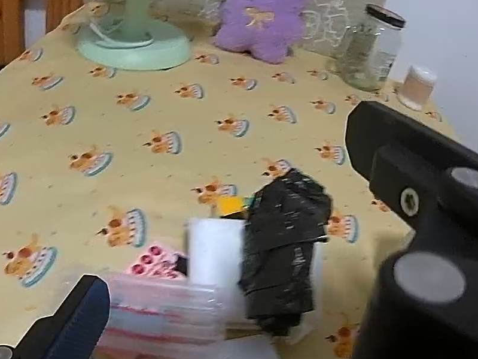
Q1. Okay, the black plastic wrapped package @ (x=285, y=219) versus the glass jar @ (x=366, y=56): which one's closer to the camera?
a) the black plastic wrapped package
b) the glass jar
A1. a

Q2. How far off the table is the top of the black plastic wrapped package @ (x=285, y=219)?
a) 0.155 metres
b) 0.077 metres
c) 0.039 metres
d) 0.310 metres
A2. b

